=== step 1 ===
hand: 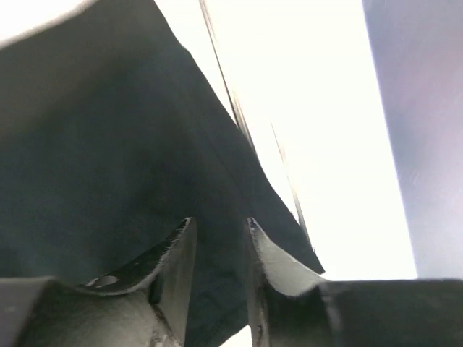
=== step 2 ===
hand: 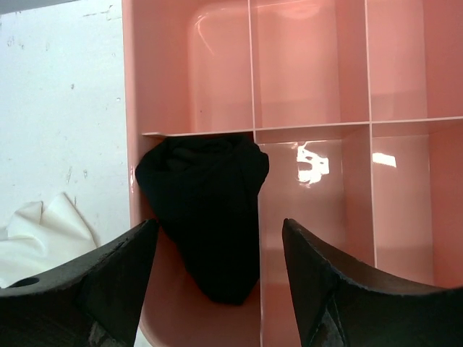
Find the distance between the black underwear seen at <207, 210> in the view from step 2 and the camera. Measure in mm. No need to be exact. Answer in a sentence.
It's about 144 mm away.
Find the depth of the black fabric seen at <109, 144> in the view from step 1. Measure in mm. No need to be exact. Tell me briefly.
Close to 162 mm.
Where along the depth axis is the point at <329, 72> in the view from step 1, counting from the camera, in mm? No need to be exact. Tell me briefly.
180 mm from the camera.
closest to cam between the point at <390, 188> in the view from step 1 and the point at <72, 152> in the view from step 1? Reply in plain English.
Looks like the point at <72, 152> in the view from step 1.
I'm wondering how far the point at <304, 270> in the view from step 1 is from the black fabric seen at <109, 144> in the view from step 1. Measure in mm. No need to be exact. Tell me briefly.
About 131 mm.
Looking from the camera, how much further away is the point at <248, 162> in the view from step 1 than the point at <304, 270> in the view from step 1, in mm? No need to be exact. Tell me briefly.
97 mm more distance.
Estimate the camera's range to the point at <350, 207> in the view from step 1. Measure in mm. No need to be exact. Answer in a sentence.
I'd say 195 mm.
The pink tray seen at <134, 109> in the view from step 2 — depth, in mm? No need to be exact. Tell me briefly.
147 mm or so.
